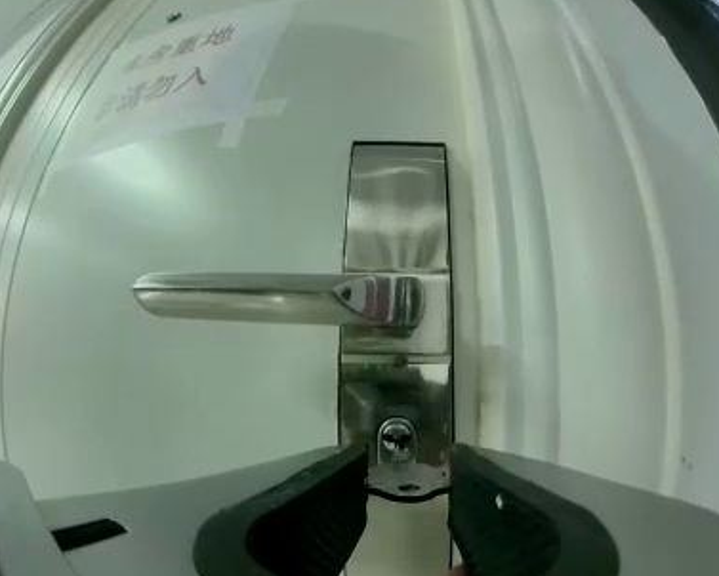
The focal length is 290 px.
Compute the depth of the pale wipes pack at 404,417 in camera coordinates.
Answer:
I can't answer that: there isn't a pale wipes pack in the photo.
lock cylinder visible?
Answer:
Yes.
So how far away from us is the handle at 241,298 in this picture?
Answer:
About 0.117 metres.
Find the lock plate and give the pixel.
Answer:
399,214
